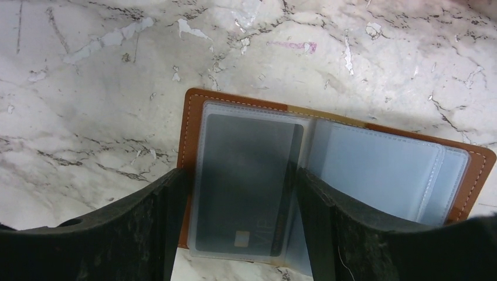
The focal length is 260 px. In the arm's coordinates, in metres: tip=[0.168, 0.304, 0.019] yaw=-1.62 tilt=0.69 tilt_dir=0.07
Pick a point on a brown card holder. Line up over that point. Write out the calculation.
Brown card holder: pixel (482, 155)
Going straight down, the gripper lands at: (241, 173)
Error right in the picture ≈ 0.137 m
Error up in the picture ≈ 0.012 m
Picture right, in the arm's axes = (cos(yaw), sin(yaw)) = (cos(-1.62), sin(-1.62)) = (-0.049, -0.999)
Picture up, in the arm's axes = (-sin(yaw), cos(yaw)) = (0.999, -0.049)
Move = error right × picture right + error up × picture up = 0.137 × (-0.049, -0.999) + 0.012 × (0.999, -0.049) = (0.005, -0.137) m
New position = tip + move = (0.168, 0.304) + (0.005, -0.137) = (0.173, 0.167) m
Length of the move = √(0.005² + (-0.137)²) = 0.137 m
Already lined up (within 0.02 m)? 0.137 ≥ 0.02, so no
